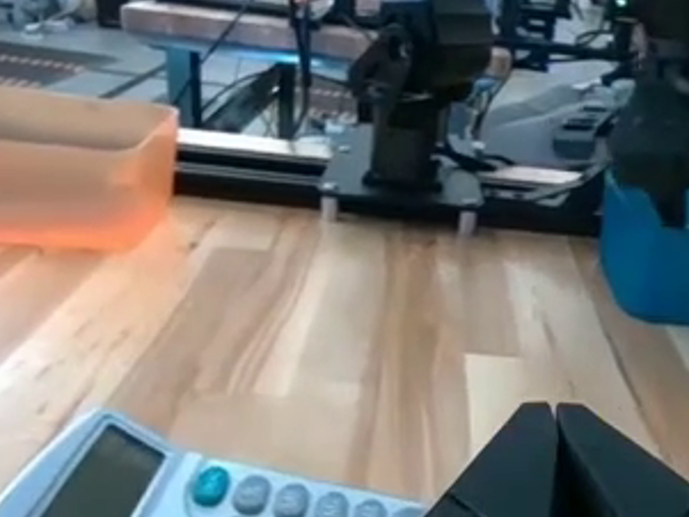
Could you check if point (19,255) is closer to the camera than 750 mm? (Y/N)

Y

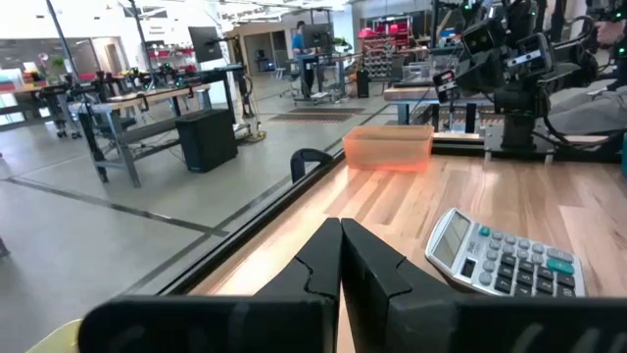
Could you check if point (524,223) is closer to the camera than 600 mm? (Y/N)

Y

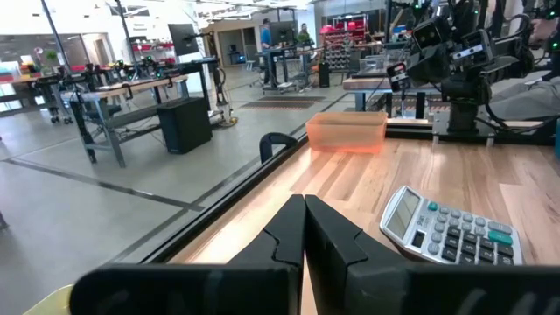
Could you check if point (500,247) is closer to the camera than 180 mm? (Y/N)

N

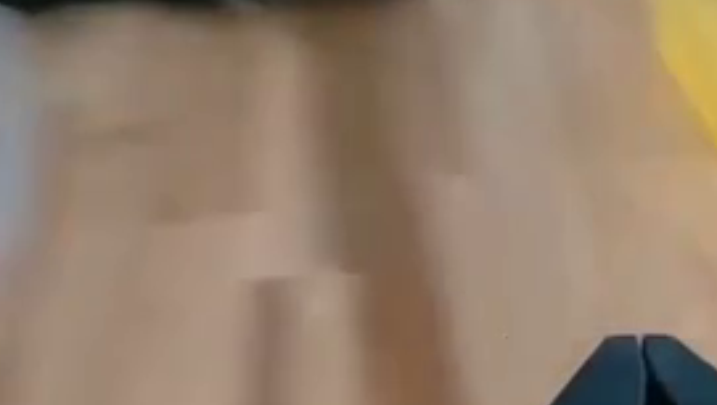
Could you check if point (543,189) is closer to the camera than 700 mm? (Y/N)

Y

